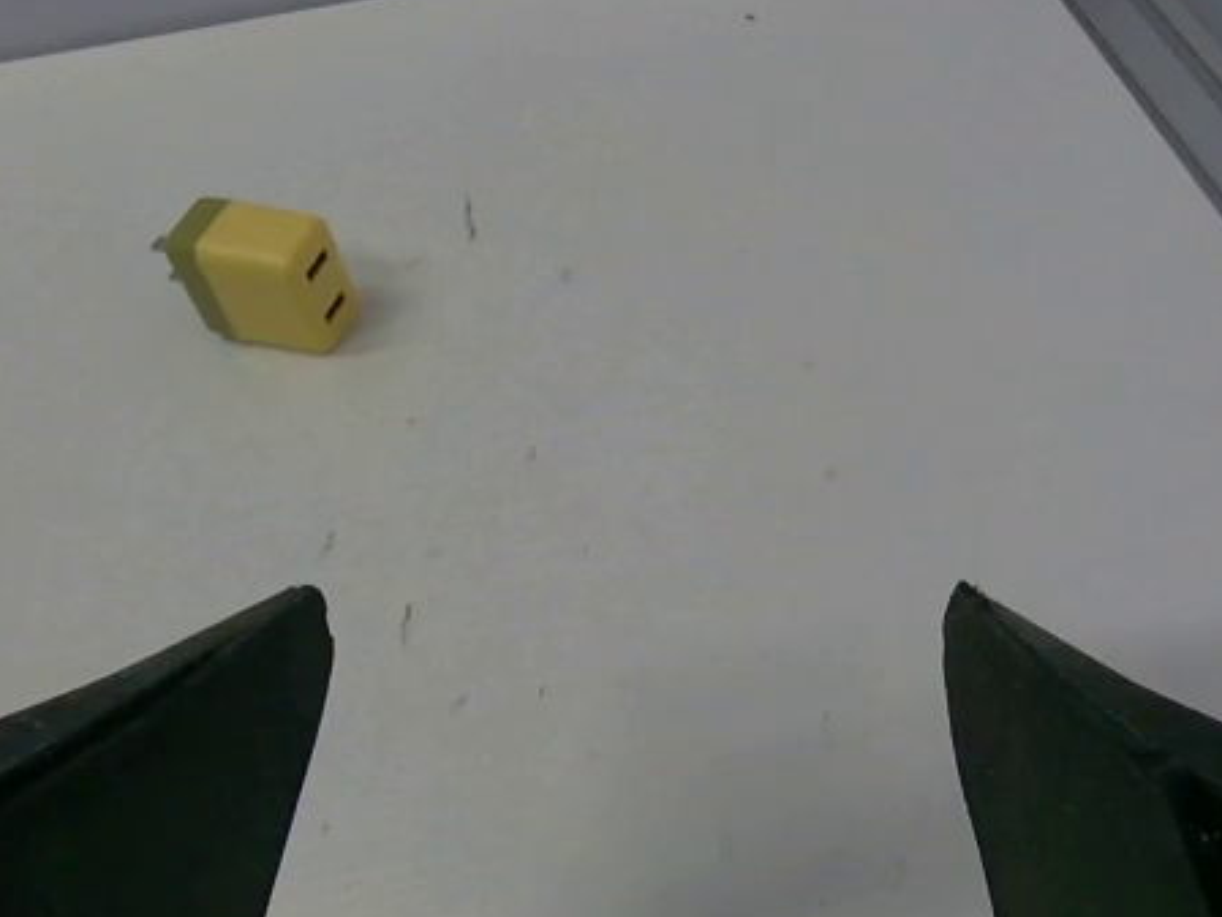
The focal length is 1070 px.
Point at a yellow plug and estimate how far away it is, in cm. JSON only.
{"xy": [268, 281], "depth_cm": 31.8}
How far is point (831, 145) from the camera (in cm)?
38.4
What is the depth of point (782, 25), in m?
0.433
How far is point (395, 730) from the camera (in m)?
0.262
